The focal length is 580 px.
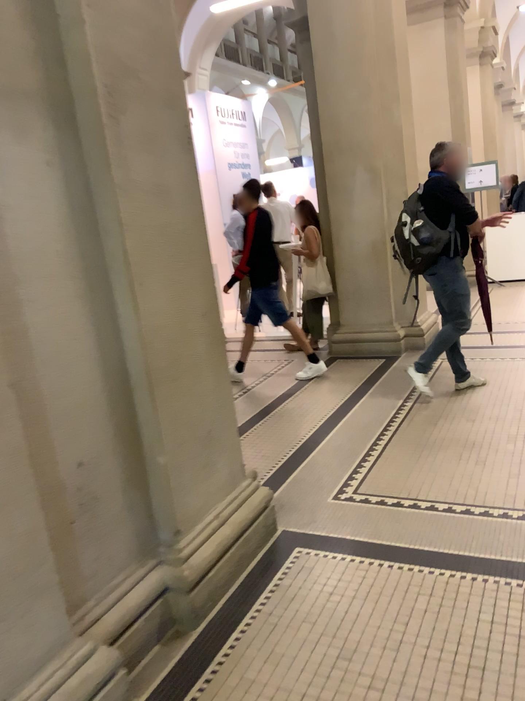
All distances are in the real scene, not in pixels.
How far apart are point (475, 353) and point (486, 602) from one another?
3.19 m

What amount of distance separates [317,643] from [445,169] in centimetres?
322

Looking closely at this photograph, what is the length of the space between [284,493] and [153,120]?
194 cm

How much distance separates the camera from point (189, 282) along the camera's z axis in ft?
7.65

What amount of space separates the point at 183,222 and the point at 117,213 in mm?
382

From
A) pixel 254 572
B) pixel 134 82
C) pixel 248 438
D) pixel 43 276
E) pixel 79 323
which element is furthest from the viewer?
pixel 248 438

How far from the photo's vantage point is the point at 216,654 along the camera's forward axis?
200 centimetres

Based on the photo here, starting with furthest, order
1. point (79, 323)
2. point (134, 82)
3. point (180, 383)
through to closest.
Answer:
point (180, 383)
point (134, 82)
point (79, 323)

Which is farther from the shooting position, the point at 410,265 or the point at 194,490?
the point at 410,265

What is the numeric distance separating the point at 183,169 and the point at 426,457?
6.79ft

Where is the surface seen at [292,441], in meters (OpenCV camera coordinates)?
(0.19, 0.60, 3.78)

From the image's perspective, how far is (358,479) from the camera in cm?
314

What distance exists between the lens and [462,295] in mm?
4141

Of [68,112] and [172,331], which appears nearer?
[68,112]

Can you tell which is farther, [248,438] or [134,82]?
[248,438]

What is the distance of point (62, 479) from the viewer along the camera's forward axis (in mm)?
1843

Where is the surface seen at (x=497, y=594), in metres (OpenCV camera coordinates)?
(0.85, 0.89, 2.12)

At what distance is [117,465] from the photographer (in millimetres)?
2074

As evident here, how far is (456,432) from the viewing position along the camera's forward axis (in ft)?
11.7

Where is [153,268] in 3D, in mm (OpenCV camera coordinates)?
(-402, -291, 2127)

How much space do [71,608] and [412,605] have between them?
1190mm

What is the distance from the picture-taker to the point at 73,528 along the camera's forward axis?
1.88m

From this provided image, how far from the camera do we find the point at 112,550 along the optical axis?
204cm
